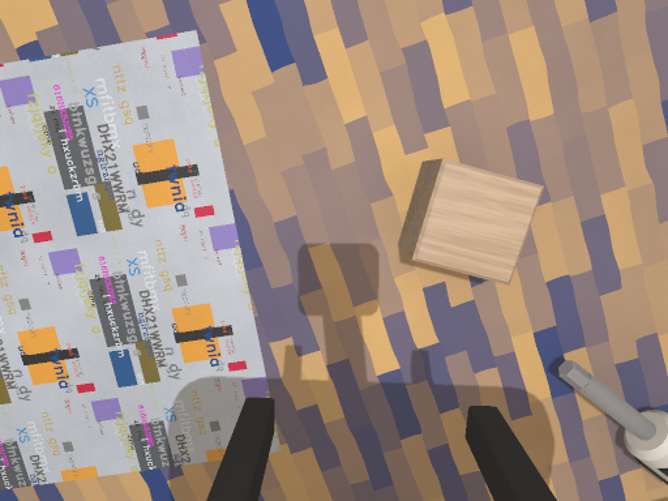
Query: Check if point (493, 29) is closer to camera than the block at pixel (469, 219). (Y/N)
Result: N
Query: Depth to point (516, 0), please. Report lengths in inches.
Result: 7.1 in
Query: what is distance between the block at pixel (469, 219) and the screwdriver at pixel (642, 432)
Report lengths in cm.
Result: 14.2 cm
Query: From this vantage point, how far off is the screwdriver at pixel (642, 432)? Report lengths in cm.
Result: 19.7 cm
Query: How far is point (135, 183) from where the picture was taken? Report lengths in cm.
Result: 19.6 cm
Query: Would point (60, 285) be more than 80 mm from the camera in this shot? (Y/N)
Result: Y
